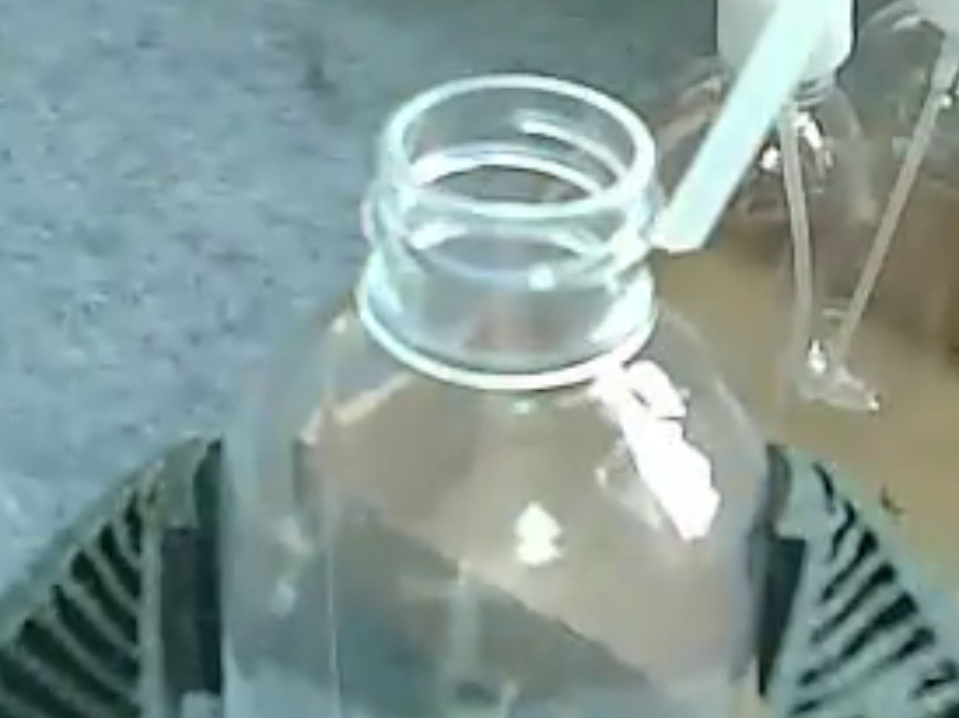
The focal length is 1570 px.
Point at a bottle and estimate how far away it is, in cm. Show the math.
Position in the image: (495, 481)
Edges: (225, 555), (757, 555)
Apparent size = 757 - 225 = 532 px
Actual size ≈ 3.9 cm
Distance from the camera = focal length × actual size / apparent size = 1570 × 3.9 / 532 = 11.5 cm
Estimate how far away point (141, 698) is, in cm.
9.9
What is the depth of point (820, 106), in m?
0.27
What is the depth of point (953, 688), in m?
0.10
